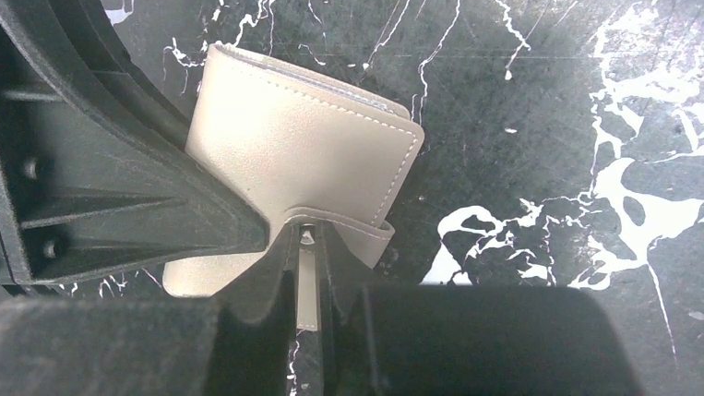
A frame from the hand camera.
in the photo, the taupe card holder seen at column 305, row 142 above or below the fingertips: above
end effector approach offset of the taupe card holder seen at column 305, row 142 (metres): 0.02
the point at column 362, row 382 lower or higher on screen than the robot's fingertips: lower
